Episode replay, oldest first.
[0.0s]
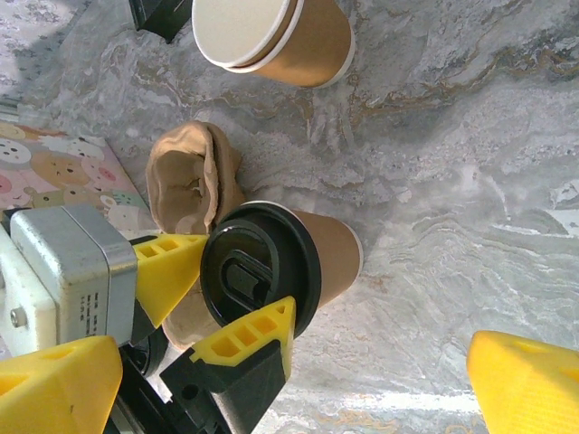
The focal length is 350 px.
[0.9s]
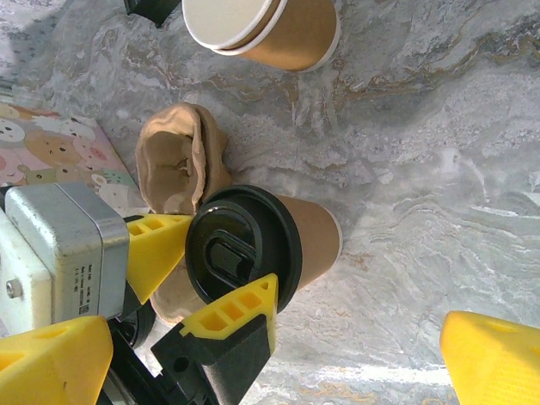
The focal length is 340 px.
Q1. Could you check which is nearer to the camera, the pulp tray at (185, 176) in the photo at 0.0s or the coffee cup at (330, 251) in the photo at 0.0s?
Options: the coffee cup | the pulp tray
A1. the coffee cup

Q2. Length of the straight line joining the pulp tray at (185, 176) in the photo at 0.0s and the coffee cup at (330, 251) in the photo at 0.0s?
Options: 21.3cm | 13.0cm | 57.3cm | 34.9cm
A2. 21.3cm

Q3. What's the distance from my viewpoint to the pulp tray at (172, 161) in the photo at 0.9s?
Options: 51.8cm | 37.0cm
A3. 37.0cm

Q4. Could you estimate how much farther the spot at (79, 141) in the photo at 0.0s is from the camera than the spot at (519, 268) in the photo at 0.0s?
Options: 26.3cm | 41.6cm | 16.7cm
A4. 26.3cm

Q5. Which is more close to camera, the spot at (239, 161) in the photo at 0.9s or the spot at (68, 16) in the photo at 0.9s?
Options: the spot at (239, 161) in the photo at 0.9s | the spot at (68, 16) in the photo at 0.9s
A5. the spot at (239, 161) in the photo at 0.9s

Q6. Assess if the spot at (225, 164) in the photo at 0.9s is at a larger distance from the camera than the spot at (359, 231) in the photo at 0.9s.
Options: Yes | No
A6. Yes

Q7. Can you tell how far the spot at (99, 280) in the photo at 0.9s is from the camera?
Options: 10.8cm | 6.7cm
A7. 10.8cm

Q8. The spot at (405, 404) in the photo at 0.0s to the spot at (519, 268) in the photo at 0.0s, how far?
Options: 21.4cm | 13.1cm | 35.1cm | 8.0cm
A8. 13.1cm

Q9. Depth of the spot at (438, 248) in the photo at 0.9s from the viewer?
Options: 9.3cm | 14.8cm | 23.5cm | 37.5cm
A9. 23.5cm

